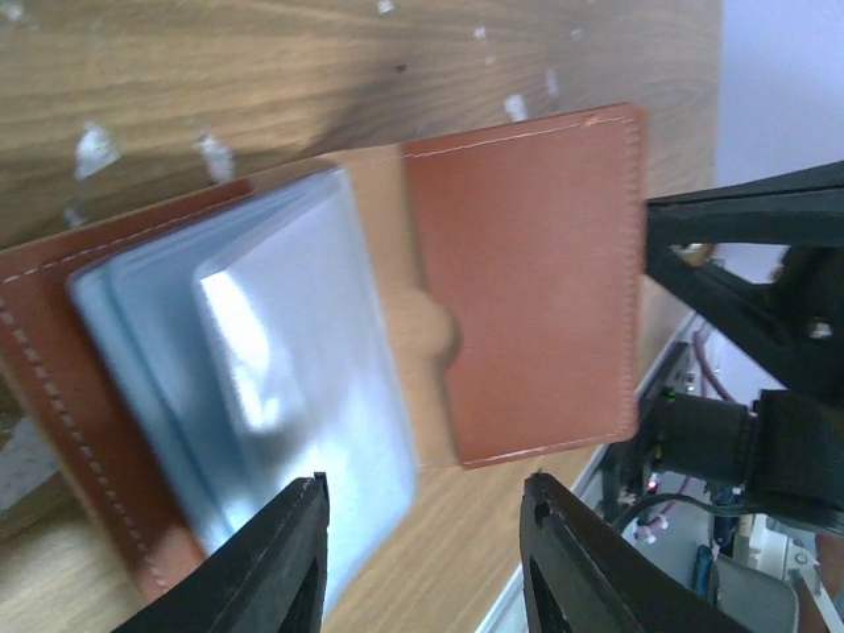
What's the straight-line gap from fingertip to the brown cover at x=57, y=375?
2.6 inches.
